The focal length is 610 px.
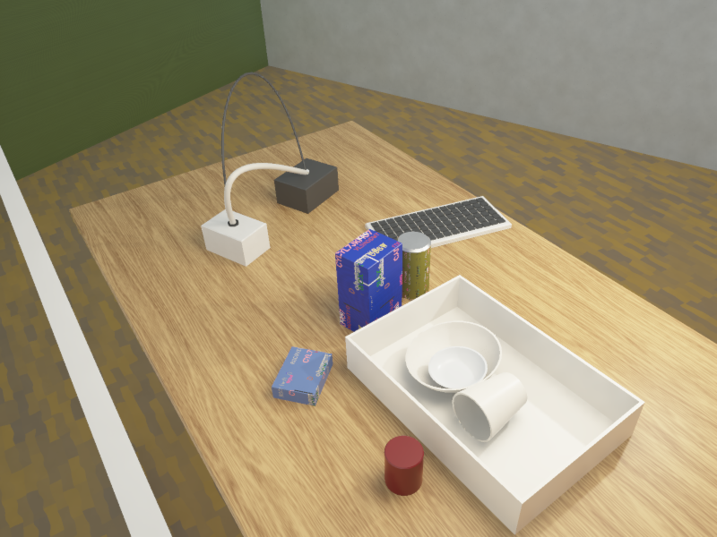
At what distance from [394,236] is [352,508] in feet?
2.087

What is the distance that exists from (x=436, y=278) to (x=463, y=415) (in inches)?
14.13

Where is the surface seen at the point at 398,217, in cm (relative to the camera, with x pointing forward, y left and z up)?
(139.1, -9.1, 11.8)

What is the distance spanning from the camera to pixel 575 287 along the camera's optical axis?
3.936 ft

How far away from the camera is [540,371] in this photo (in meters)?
1.027

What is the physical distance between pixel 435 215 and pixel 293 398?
1.939 ft

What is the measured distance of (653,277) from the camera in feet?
8.669

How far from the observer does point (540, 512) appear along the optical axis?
2.726ft

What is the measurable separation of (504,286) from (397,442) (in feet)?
1.565

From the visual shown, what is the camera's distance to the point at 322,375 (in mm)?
1006

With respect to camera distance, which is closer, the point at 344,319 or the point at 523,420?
the point at 523,420

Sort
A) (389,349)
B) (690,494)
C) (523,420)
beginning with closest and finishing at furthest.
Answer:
(690,494) → (523,420) → (389,349)

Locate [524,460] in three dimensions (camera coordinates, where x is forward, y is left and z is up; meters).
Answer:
(0.893, -0.244, -0.282)

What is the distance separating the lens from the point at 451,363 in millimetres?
1017

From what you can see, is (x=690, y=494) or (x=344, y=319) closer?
(x=690, y=494)

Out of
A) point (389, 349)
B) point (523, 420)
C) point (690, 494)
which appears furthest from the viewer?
point (389, 349)

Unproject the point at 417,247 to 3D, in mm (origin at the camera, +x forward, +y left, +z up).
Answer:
(1118, -108, 39)

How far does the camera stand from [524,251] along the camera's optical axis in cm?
130.1

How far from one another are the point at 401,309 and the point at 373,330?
6.5 centimetres

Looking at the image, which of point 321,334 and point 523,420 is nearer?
point 523,420

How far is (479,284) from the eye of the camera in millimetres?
1219

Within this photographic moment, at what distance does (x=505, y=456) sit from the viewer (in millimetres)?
901

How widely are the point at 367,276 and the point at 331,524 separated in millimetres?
385
